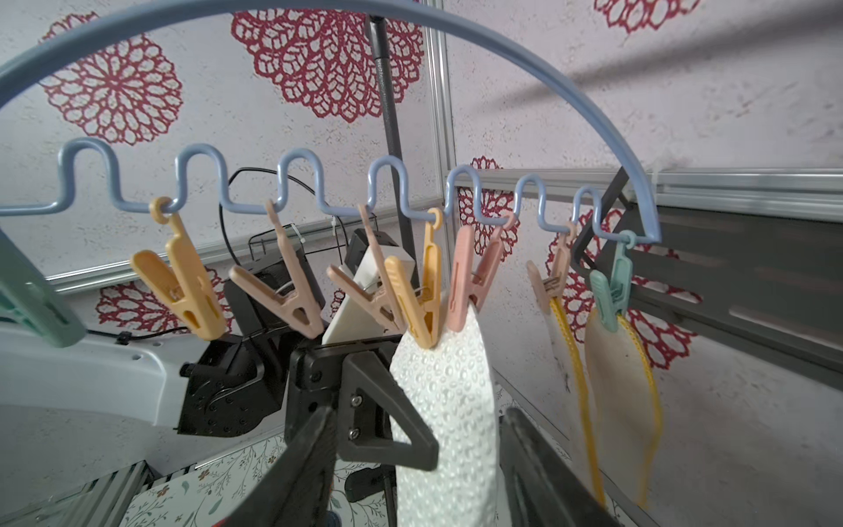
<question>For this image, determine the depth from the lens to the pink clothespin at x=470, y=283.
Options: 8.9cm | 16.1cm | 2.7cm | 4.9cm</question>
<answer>16.1cm</answer>
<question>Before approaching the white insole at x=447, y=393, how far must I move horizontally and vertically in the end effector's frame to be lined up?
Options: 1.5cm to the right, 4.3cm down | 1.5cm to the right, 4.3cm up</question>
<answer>1.5cm to the right, 4.3cm down</answer>
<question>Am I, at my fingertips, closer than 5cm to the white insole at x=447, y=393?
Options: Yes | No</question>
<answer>No</answer>
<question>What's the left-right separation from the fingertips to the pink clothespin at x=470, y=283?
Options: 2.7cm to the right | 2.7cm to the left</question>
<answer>2.7cm to the right</answer>
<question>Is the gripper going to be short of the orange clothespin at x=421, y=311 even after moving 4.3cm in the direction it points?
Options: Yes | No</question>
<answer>Yes</answer>
